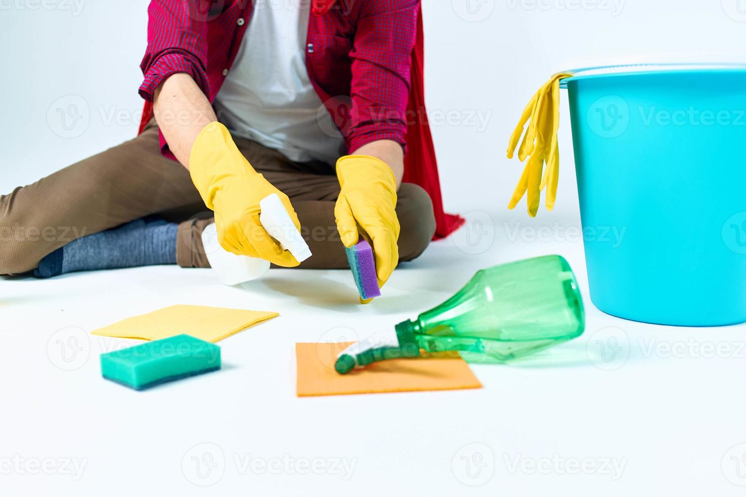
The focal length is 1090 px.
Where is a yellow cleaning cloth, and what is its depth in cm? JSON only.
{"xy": [185, 323], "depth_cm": 125.4}
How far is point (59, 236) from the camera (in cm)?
156.2
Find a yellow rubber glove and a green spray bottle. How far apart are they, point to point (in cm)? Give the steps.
Yellow rubber glove: pixel (236, 197), depth: about 125.4 cm
Green spray bottle: pixel (487, 318), depth: about 108.3 cm
Gap across the image: about 29.9 cm
Depth gap = 125.4 - 108.3 = 17.1 cm
Distance = sqrt(gap across the image^2 + depth gap^2) = sqrt(29.9^2 + 17.1^2) = 34.4 cm
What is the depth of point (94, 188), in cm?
160.0
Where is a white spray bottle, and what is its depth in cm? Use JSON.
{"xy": [253, 264], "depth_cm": 144.9}
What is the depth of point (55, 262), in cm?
157.2
